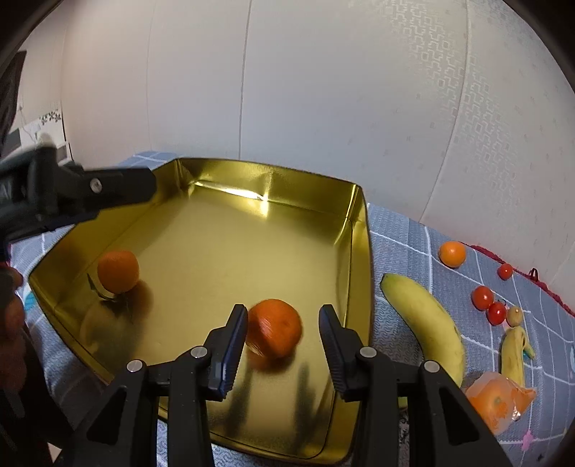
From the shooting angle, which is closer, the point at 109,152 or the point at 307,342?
the point at 307,342

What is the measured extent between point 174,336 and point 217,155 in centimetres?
44.9

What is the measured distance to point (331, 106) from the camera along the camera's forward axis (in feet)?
1.005

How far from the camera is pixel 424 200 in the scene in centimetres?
31.7

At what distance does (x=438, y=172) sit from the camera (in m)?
0.278

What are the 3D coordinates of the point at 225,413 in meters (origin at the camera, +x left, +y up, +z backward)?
(0.036, -0.105, -0.110)

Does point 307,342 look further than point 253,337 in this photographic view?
Yes

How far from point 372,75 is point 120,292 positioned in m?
0.426

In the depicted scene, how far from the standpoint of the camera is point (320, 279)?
0.665ft

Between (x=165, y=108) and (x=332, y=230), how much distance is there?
57.1 centimetres

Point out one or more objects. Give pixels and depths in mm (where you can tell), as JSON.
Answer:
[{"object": "worktop", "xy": [406, 244], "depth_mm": 257}, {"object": "banana", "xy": [427, 320], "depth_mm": 145}, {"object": "gold tray", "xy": [361, 230]}, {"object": "blurred tangerine", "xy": [275, 328], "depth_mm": 128}, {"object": "bagged orange", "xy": [493, 400]}]

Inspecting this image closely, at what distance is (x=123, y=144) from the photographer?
656mm

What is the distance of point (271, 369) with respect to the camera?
0.138 metres

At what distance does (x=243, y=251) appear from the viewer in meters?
0.222

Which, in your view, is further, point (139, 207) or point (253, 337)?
point (139, 207)

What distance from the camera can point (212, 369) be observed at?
70mm

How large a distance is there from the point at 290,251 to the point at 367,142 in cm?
24.0

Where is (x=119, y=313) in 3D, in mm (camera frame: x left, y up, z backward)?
(144, -55, -150)
